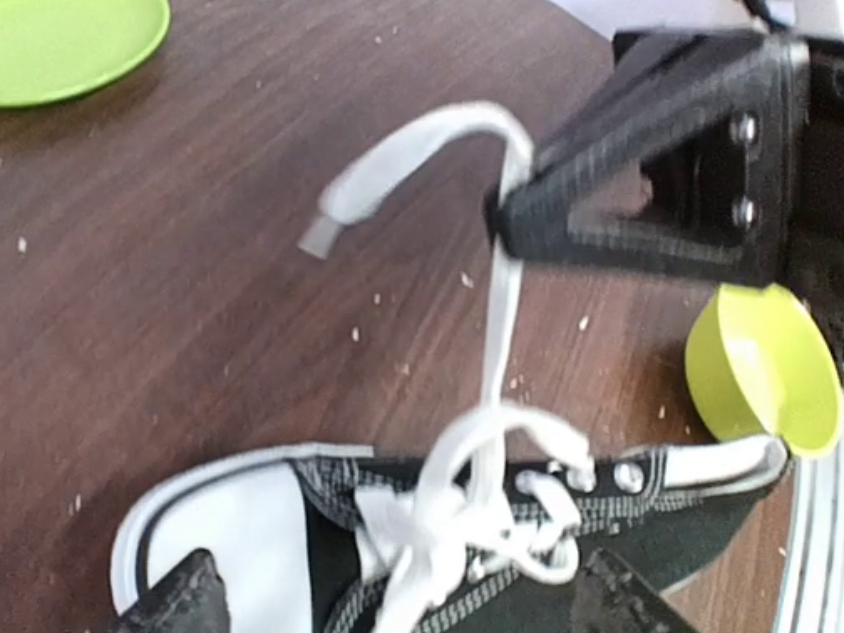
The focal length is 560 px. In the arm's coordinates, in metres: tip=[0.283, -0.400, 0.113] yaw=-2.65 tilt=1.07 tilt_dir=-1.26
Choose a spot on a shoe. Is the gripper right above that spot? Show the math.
Shoe: at (369, 563)
Spot straight below the gripper: (334, 602)
Offset right in the picture ≈ 0.009 m
Offset up in the picture ≈ 0.012 m
Picture right, in the arm's axes = (cos(yaw), sin(yaw)) = (cos(-2.65), sin(-2.65)) = (-0.882, -0.472)
Picture up, in the arm's axes = (-sin(yaw), cos(yaw)) = (0.472, -0.882)
Move = offset right × picture right + offset up × picture up = 0.009 × (-0.882, -0.472) + 0.012 × (0.472, -0.882) = (-0.002, -0.015) m
Target = tip + move = (0.283, -0.400) + (-0.002, -0.015) = (0.281, -0.415) m
Distance to move = √((-0.002)² + (-0.015)²) = 0.015 m
Lined up (within 0.02 m)? 0.015 < 0.02, so yes
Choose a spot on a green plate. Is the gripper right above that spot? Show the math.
Green plate: at (41, 32)
Spot straight below the gripper: (334, 602)
Offset right in the picture ≈ -0.197 m
Offset up in the picture ≈ 0.266 m
Picture right, in the arm's axes = (cos(yaw), sin(yaw)) = (cos(-2.65), sin(-2.65)) = (-0.882, -0.472)
Picture up, in the arm's axes = (-sin(yaw), cos(yaw)) = (0.472, -0.882)
Move = offset right × picture right + offset up × picture up = -0.197 × (-0.882, -0.472) + 0.266 × (0.472, -0.882) = (0.299, -0.142) m
Target = tip + move = (0.283, -0.400) + (0.299, -0.142) = (0.582, -0.542) m
Distance to move = √(0.299² + (-0.142)²) = 0.331 m
Lined up (within 0.02 m)? 0.331 ≥ 0.02, so no
